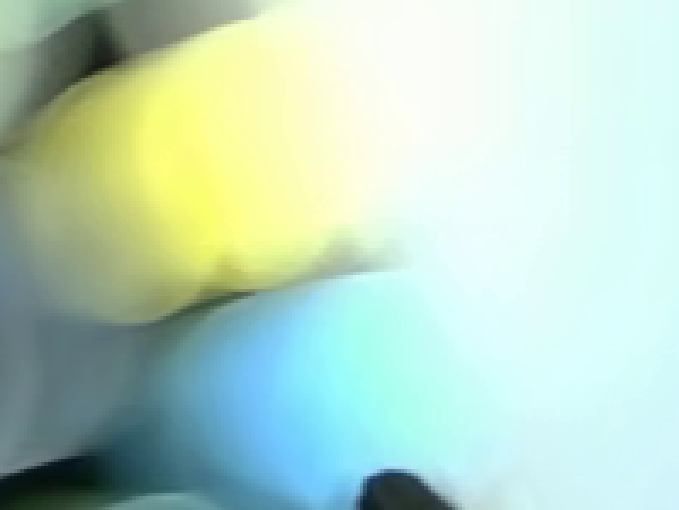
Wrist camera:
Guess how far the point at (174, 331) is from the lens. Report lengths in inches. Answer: roughly 13.8 inches
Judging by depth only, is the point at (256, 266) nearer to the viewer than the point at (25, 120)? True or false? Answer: false
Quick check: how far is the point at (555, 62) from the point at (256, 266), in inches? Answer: roughly 4.8 inches
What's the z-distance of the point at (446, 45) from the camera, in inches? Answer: roughly 15.4 inches
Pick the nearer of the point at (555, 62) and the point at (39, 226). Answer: the point at (39, 226)
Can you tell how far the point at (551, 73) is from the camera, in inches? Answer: roughly 15.5 inches
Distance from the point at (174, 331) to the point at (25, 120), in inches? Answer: roughly 3.3 inches
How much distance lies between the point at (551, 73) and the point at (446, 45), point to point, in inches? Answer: roughly 1.4 inches
